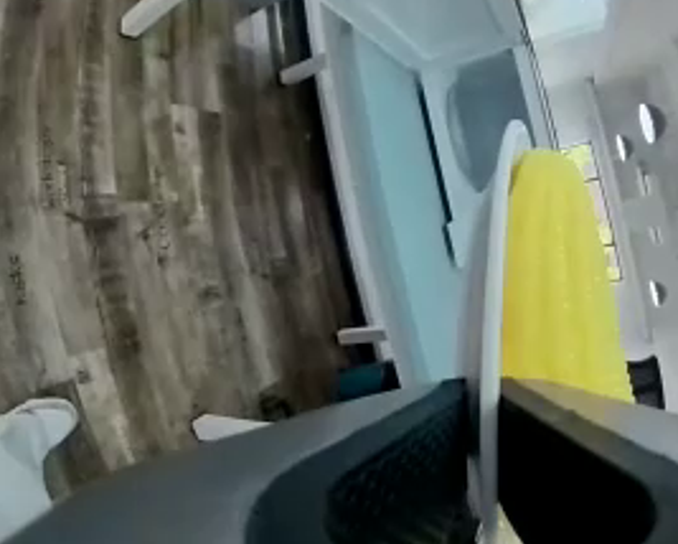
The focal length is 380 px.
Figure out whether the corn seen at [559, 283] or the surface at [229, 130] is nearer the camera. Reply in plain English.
The corn seen at [559, 283] sits closer.
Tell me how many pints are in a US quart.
Two pints.
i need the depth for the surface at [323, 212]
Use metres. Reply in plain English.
Close to 1.707 m.
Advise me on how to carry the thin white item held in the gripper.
Grip its rim firmly and move slowly.
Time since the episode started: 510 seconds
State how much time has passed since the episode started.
510 seconds have passed since the episode started.
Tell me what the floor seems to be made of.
The floor seems to be made of wood or wood-look planks.
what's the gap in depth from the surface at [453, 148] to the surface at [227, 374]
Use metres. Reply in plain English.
Estimated 0.478 m.
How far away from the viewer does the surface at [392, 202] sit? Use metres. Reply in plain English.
I'd estimate 0.600 m.
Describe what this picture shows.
A gripper holds a white plate on edge beside a yellow corn cob, with a pale blue surface and a wood-look floor in the background of a tilted indoor view.
